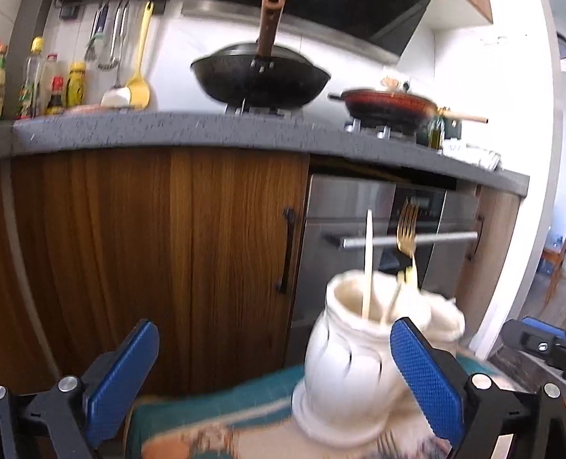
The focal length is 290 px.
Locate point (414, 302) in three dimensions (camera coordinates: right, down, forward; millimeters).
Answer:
(105, 57, 209)

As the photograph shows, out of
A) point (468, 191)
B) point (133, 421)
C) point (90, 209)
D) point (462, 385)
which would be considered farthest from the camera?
point (468, 191)

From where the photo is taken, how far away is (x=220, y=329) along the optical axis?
1.588 feet

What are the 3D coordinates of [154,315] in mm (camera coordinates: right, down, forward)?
(-209, 139, 424)

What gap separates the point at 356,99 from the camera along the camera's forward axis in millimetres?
806

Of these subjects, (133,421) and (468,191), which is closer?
(133,421)

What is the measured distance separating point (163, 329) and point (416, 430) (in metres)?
0.408

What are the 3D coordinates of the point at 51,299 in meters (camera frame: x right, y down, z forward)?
(-0.366, 0.107, 0.339)

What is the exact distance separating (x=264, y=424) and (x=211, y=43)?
1.022m

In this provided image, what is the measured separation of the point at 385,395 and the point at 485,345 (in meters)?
1.287

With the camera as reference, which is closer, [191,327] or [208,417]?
[208,417]

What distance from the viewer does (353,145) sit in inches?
17.62

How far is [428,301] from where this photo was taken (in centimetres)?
28.1

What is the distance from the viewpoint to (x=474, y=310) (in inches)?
38.07

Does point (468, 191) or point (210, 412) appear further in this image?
point (468, 191)

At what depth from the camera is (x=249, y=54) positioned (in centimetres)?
51.5

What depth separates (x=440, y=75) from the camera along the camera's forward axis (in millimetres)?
1182

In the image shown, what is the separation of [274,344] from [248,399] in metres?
0.291

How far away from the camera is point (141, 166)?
35.1 cm

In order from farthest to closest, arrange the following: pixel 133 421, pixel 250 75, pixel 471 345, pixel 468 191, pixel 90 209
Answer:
pixel 471 345
pixel 468 191
pixel 250 75
pixel 90 209
pixel 133 421

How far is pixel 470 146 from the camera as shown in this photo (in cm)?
92.0

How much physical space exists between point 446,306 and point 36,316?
588mm

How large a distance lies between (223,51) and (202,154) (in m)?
0.357
